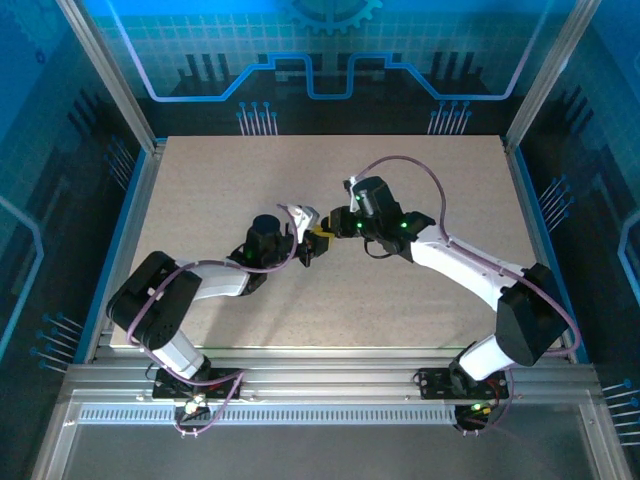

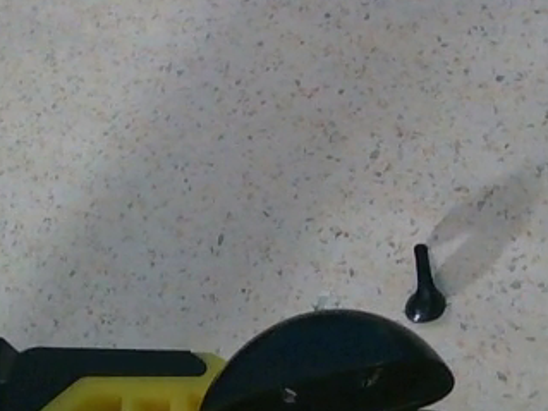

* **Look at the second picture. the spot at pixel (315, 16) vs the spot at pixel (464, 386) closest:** The spot at pixel (464, 386)
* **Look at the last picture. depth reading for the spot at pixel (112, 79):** 40.2 cm
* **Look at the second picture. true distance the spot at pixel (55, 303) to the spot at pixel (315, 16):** 20.6 cm
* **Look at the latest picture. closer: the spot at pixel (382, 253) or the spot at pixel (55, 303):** The spot at pixel (382, 253)
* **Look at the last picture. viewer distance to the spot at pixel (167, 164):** 36.1 cm
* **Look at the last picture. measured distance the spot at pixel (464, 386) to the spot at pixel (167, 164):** 19.1 cm
